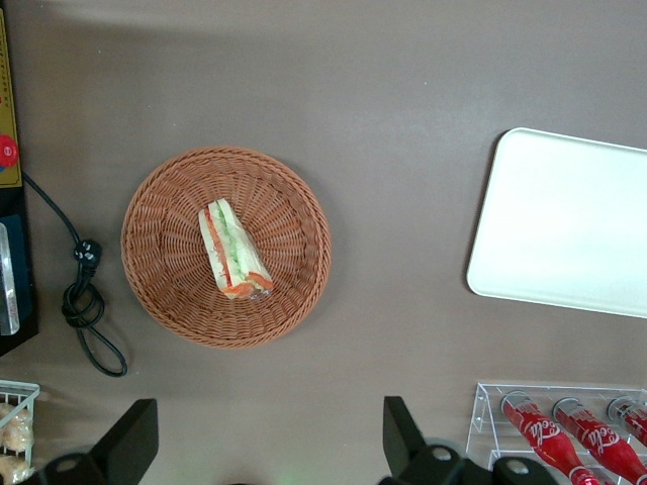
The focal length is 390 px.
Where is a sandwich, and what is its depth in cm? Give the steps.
Position in the image: (233, 251)
Edges: (210, 263), (250, 242)
Apparent size = sqrt((250 - 210)^2 + (263 - 242)^2) = 45 px
Physical size: about 5.9 cm
Distance = focal length * physical size / apparent size = 390 * 5.9 / 45 = 51.1 cm
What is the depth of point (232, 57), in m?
0.559
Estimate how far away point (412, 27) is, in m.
0.563
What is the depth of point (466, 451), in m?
0.679
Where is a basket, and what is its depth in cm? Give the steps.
Position in the image: (162, 293)
Edges: (121, 255), (330, 240)
Apparent size = sqrt((330 - 121)^2 + (255 - 240)^2) = 210 px
Physical size: about 28.9 cm
Distance = focal length * physical size / apparent size = 390 * 28.9 / 210 = 53.7 cm
